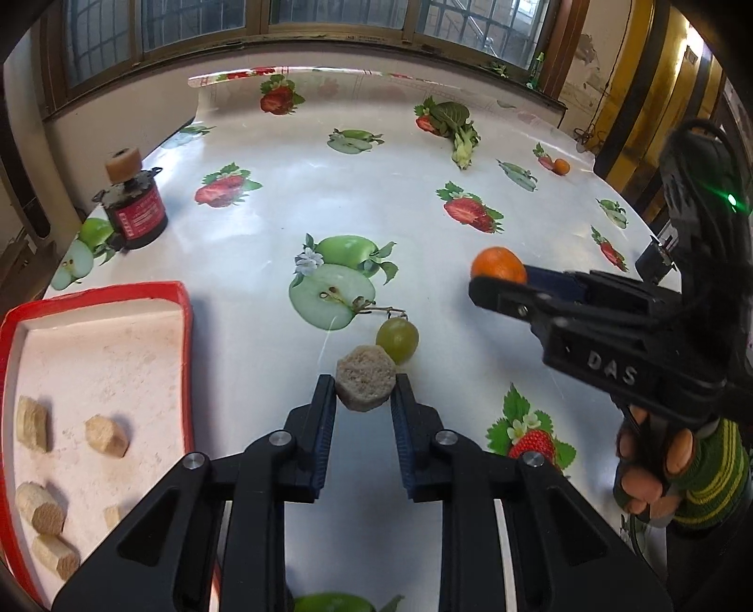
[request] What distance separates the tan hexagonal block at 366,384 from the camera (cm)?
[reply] Its depth is about 10.7 cm.
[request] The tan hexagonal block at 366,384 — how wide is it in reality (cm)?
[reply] Looks like 2.6 cm.
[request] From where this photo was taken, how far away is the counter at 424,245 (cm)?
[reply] It's roughly 24.7 cm from the lens.
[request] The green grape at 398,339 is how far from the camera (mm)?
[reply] I'd estimate 168 mm.
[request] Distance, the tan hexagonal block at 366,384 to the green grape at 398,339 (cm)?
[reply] Best guess: 6.5 cm.
